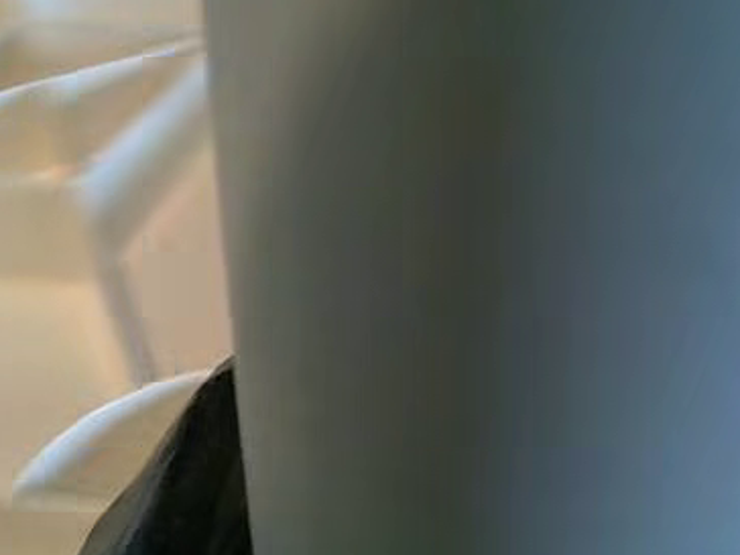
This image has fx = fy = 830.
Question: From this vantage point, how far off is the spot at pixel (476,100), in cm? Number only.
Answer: 5.0

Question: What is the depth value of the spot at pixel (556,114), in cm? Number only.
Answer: 4.9

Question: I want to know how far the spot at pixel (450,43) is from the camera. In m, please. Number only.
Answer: 0.049

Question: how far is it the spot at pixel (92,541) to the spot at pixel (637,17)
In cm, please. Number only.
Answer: 5.4

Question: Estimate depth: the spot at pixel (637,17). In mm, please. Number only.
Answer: 46

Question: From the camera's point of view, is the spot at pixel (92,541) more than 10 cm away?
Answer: No.

